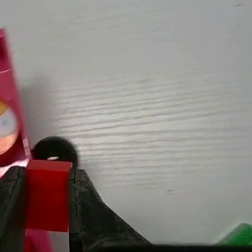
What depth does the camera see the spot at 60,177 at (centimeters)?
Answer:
13 centimeters
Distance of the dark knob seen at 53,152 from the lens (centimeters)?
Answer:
24 centimeters
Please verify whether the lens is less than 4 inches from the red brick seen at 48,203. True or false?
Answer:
False
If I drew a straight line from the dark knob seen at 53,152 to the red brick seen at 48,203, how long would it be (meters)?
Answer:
0.11 meters
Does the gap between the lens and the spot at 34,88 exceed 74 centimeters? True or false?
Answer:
False
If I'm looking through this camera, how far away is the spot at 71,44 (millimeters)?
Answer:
336 millimeters
